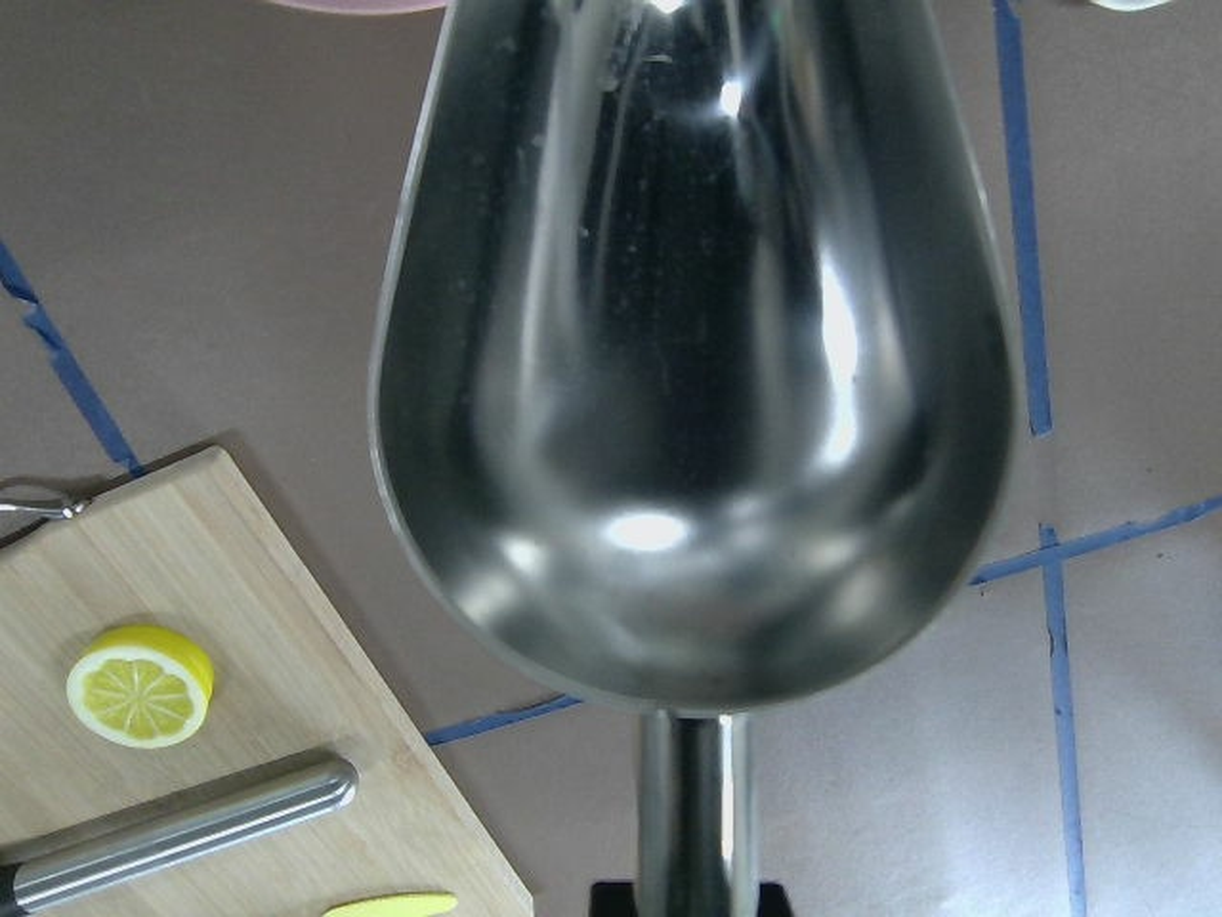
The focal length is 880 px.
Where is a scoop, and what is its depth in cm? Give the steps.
Location: (694, 400)
Edges: (375, 458), (1005, 458)
Apparent size = 1005 - 375 = 630 px
Physical size ≈ 10.2 cm
Distance = focal length × physical size / apparent size = 880 × 10.2 / 630 = 14.2 cm
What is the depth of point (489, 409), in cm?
14.4
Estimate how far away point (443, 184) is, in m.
0.15
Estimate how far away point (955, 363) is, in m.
0.15
